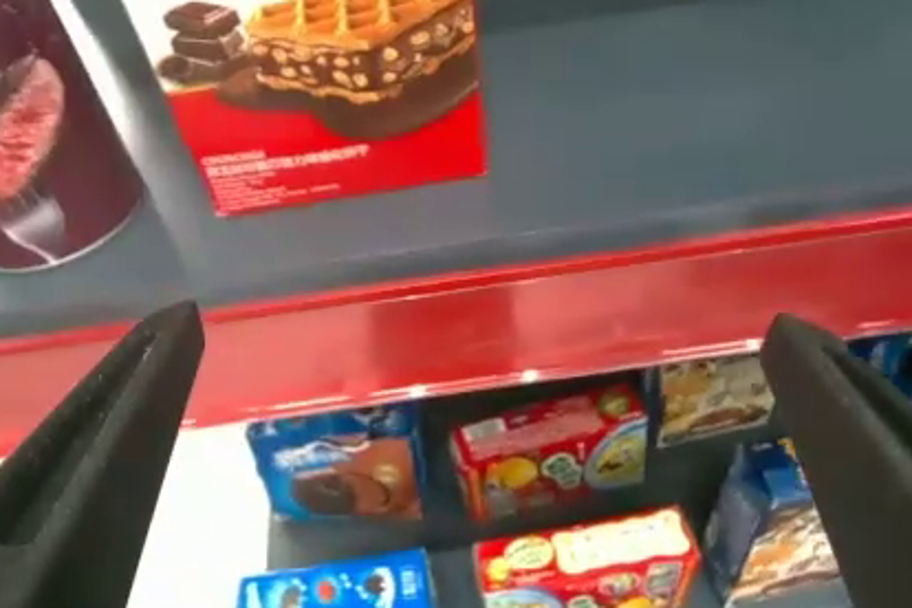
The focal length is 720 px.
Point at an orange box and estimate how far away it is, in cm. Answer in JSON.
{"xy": [604, 571], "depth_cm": 44.8}
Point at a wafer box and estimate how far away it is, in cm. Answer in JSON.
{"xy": [316, 60], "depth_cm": 19.6}
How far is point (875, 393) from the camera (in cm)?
10.2
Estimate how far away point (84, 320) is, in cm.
21.4
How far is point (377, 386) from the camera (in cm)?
21.8
